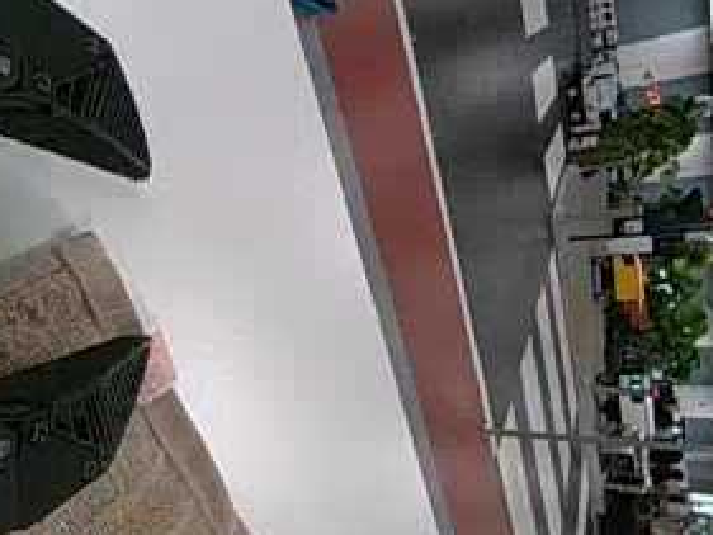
Prompt: quick q: the small pink tag at (158, 371) under 10 cm from the cam?
Response: no

Prompt: Compute the depth of the towel at (24, 302) in camera coordinates. Answer in cm.
Response: Looks like 16.8 cm.

Prompt: The point at (163, 353) or the point at (234, 21), farther from camera?
Response: The point at (234, 21), by depth.

Prompt: distance camera the point at (701, 275)
Answer in cm.
Response: Depth: 1175.7 cm.

Prompt: Tell me how far into the scene the point at (678, 64) sits, measured from the camera. Answer in cm.
Response: About 1302.4 cm from the camera.

Prompt: Depth order question: does the point at (348, 290) come after the point at (252, 386) going away from the camera?
Response: yes

Prompt: If I'm looking through this camera, how far away is the point at (318, 348) (cm)?
Response: Close to 33.9 cm.

